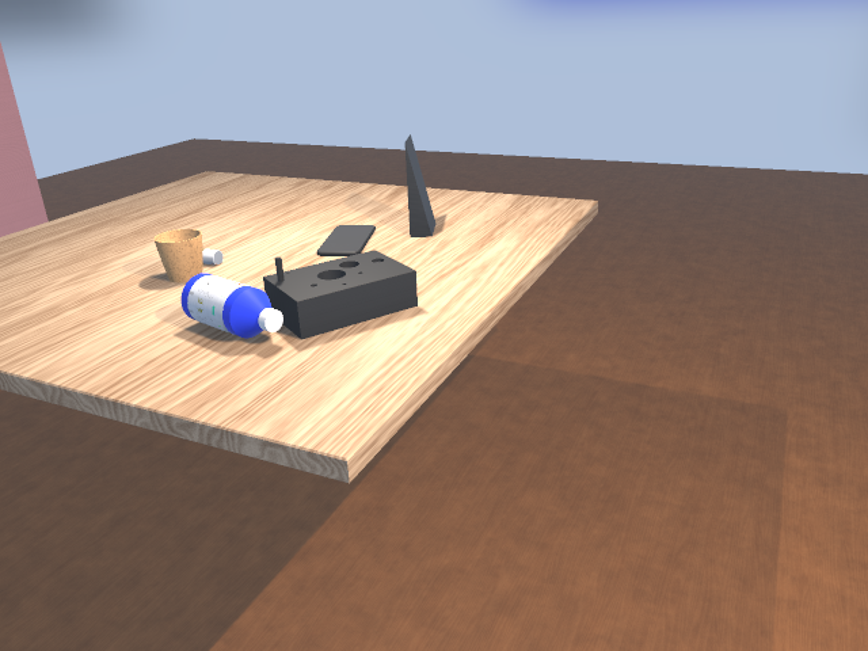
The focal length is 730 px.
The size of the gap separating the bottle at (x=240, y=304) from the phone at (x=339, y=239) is 25.5 centimetres.
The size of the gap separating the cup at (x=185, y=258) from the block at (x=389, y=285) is 19.7 centimetres.
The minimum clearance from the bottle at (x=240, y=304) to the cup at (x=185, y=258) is 14.9 centimetres.
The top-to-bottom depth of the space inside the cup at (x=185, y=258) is 6.3 centimetres.
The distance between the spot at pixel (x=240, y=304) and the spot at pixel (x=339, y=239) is 42.0 centimetres.
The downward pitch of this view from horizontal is 24°.
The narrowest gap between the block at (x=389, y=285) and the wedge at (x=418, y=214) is 23.5 centimetres.
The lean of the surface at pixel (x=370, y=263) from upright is 87°.
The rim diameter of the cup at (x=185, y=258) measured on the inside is 7.0 centimetres.
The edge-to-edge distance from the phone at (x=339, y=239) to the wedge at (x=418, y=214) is 7.2 centimetres.
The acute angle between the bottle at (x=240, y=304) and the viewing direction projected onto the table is 51°.
